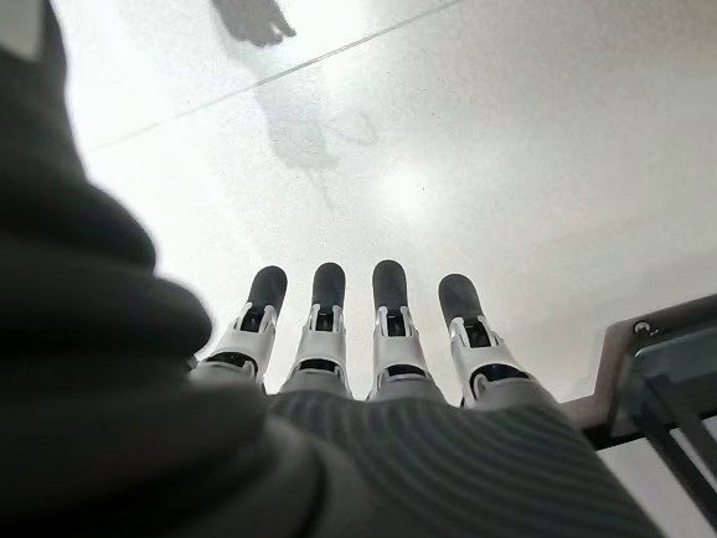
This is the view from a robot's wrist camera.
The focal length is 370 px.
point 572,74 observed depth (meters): 0.587
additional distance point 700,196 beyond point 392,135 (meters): 0.111
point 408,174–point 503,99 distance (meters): 0.176
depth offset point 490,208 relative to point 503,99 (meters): 0.105
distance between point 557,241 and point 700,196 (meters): 0.253
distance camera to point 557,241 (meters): 0.757
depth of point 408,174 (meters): 0.653
